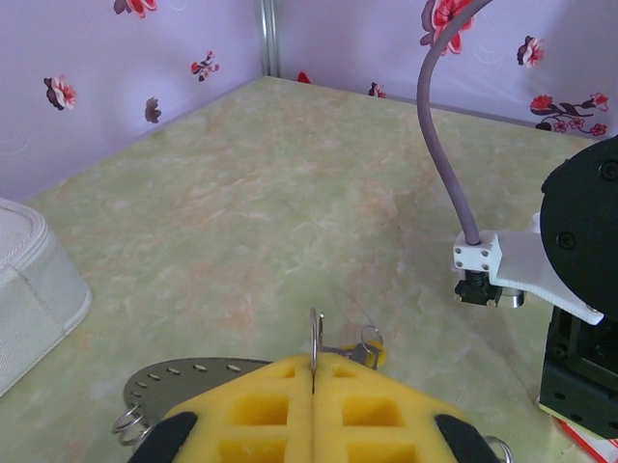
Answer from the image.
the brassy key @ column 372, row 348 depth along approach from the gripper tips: 15.2 cm
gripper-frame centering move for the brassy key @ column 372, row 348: Right by 4.7 cm, then down by 15.8 cm
